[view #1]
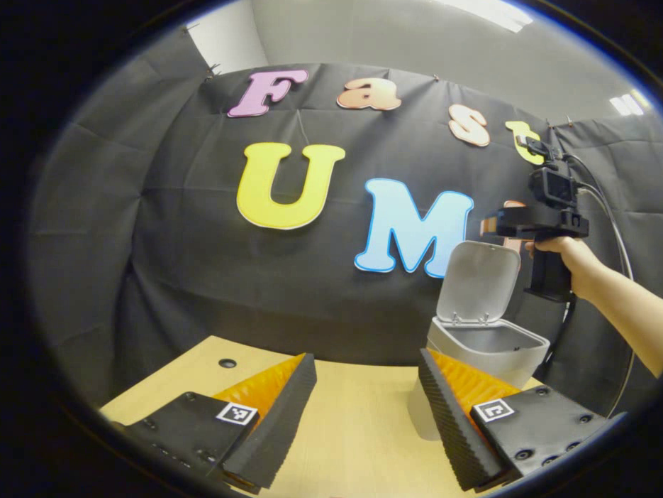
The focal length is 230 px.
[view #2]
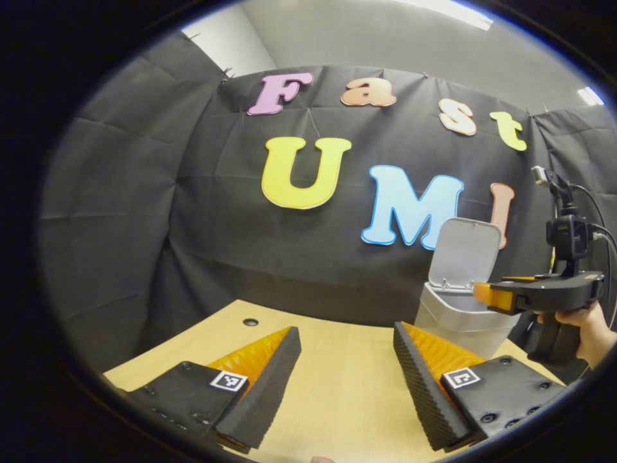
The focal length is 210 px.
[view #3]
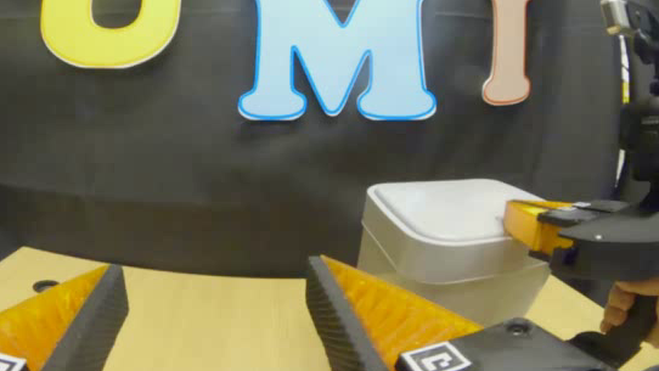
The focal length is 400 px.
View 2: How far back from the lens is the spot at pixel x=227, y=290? about 62.5 cm
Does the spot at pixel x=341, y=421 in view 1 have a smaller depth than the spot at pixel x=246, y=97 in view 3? yes
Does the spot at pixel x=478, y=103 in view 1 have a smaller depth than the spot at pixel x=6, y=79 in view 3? no
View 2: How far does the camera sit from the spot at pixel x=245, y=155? about 58.8 cm
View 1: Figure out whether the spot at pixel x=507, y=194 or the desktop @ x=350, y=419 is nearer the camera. the desktop @ x=350, y=419
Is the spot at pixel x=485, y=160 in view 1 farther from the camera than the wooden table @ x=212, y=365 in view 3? yes
